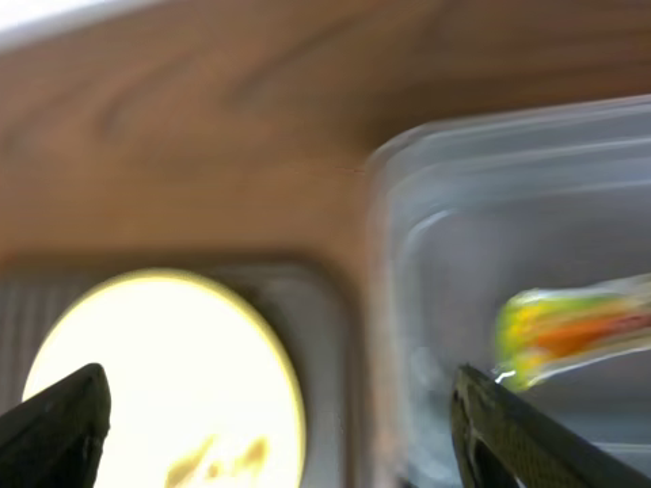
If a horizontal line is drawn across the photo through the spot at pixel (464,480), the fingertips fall above it.
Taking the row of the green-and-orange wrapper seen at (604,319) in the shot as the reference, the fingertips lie below it.
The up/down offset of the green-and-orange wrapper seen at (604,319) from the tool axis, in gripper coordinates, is 0.055 metres down.
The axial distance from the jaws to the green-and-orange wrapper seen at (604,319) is 0.112 metres.
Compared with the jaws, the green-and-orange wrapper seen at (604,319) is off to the right.
